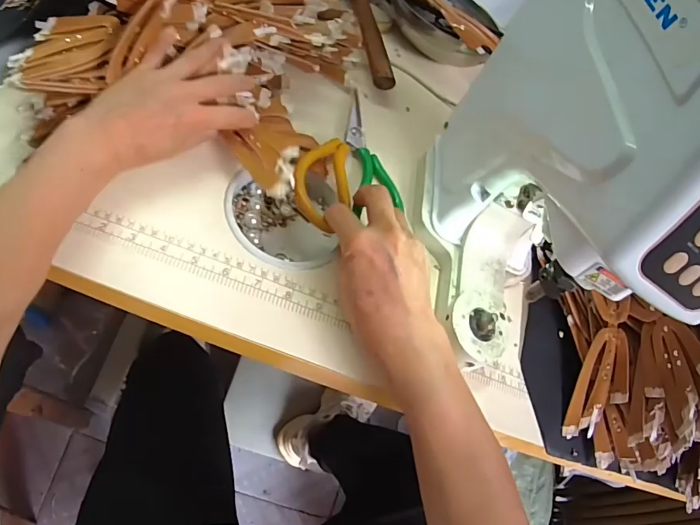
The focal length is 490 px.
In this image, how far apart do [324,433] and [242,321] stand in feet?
2.068

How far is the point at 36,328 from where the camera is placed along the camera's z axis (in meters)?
0.919

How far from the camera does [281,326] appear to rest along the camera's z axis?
35.9cm

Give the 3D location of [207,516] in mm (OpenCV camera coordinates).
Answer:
(-145, 292, 485)

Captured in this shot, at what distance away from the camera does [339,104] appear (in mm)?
487

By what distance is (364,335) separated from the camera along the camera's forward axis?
333mm

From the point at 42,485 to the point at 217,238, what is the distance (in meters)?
0.820

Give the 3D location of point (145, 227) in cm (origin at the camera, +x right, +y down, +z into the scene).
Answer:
(-15.6, -2.8, 35.0)

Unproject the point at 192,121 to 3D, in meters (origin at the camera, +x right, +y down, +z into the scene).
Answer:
(-0.116, -0.110, 0.350)

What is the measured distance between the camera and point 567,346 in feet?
1.491

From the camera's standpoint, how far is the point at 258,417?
983 mm

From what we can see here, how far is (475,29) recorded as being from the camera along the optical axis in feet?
1.721

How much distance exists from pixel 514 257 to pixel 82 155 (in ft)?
1.230

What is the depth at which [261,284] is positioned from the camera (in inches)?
14.40

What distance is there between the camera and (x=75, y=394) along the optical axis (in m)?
0.873

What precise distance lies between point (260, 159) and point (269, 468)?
826 mm
